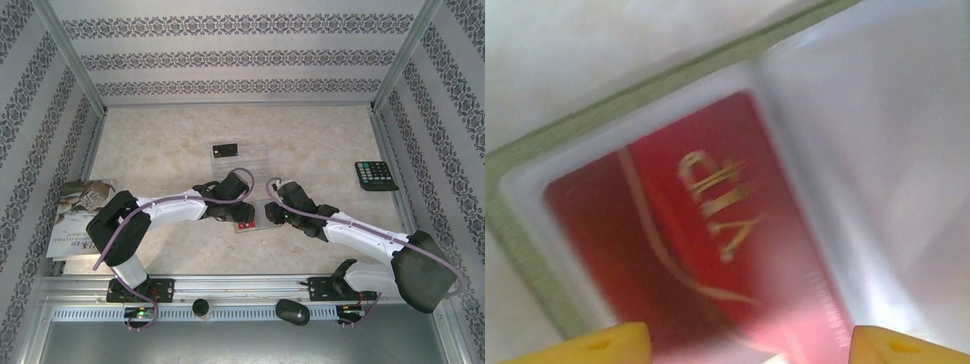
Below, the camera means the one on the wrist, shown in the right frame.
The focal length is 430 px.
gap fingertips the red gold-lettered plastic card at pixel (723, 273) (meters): 0.03
